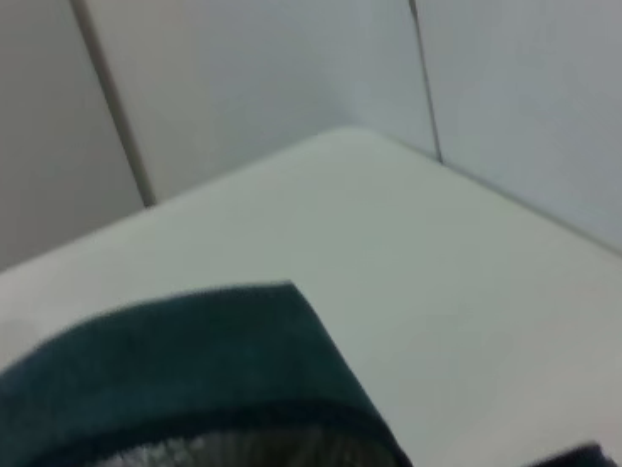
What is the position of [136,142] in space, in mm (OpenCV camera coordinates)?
(-244, -126, 1438)

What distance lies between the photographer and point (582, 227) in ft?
1.904

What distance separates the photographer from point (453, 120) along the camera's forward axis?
0.650 m

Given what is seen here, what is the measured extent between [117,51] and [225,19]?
419mm

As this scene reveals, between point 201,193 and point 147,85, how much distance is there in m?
0.515

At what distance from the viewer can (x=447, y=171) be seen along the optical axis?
677mm

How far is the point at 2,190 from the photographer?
56.93 inches

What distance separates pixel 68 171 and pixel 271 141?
60.8 cm

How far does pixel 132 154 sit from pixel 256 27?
2.124ft

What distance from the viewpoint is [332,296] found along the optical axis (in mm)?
603

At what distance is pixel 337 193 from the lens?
702 mm

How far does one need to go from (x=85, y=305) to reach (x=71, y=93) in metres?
0.809

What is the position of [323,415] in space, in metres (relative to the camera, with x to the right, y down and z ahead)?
(0.003, 0.045, 0.252)

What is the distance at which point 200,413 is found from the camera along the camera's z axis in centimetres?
24.4

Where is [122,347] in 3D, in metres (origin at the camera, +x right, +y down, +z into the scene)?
(-0.048, 0.029, 0.261)

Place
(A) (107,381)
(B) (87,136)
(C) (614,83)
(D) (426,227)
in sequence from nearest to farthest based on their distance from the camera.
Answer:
1. (A) (107,381)
2. (C) (614,83)
3. (D) (426,227)
4. (B) (87,136)

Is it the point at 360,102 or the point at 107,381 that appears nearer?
the point at 107,381

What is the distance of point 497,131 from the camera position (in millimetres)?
610

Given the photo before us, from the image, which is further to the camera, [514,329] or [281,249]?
[281,249]

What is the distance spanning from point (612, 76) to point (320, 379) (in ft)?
1.005

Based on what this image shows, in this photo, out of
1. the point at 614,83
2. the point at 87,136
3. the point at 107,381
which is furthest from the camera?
the point at 87,136

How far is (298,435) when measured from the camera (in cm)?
25.2

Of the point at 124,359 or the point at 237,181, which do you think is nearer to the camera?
the point at 124,359
